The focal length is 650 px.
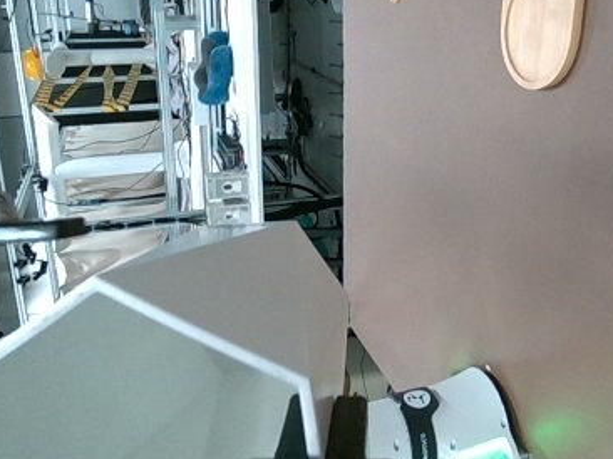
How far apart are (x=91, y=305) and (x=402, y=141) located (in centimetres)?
106.1

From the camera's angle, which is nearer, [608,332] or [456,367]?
[608,332]

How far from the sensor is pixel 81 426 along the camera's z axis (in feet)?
0.560

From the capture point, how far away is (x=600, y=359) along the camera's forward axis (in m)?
0.701

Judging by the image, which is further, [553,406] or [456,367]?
[456,367]

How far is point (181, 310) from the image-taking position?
0.133 m

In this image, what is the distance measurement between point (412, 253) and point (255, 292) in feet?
3.476

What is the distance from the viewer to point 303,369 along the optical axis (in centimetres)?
13.4

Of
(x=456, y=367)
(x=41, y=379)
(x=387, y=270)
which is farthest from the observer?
(x=387, y=270)

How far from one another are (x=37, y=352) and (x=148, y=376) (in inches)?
1.80

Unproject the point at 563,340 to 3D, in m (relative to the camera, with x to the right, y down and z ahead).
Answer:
(0.311, 0.135, 0.764)

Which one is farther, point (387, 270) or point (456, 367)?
point (387, 270)

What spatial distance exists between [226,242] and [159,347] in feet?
0.172

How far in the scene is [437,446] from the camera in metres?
0.875

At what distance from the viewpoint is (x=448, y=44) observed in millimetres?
957

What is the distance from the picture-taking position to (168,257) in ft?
0.487

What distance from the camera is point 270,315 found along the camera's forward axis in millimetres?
146

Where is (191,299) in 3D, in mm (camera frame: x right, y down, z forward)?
(-23, 14, 138)

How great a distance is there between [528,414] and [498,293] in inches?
6.55

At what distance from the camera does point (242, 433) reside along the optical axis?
20.7 cm

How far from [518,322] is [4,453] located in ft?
2.617

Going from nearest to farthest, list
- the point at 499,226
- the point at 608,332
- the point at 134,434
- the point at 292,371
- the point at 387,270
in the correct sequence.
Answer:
the point at 292,371
the point at 134,434
the point at 608,332
the point at 499,226
the point at 387,270

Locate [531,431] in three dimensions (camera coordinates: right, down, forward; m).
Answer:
(0.305, 0.273, 0.865)
